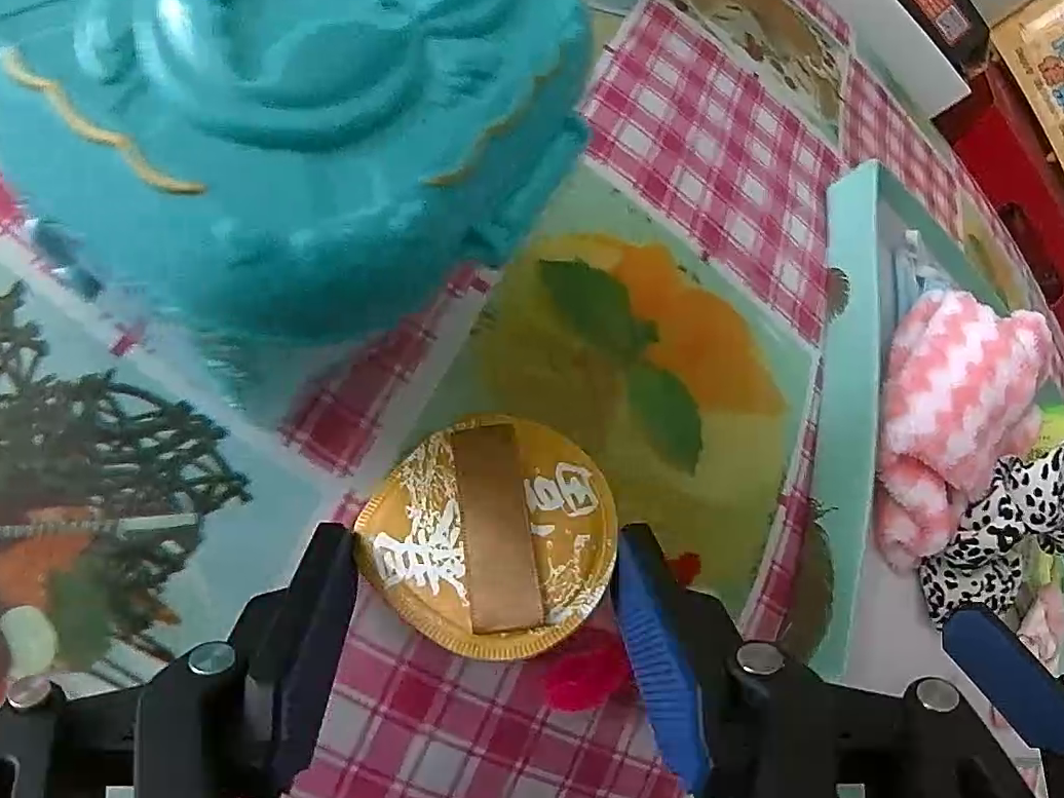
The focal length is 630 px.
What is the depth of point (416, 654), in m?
0.129
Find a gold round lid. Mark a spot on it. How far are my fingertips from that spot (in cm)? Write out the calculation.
Where the fingertips would meet: pixel (476, 542), depth ≈ 13.1 cm
Gold round lid: pixel (489, 536), depth ≈ 11.7 cm
Forward = object depth − fingertip depth = 11.7 − 13.1 = -1.4 cm
Right of the fingertips ≈ 0.2 cm
Down from the fingertips ≈ -0.5 cm
Total distance = √(forward² + right² + down²) = √((-1.4)² + 0.2² + (-0.5)²) = 1.5 cm
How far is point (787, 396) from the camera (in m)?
0.194
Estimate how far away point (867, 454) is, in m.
0.162
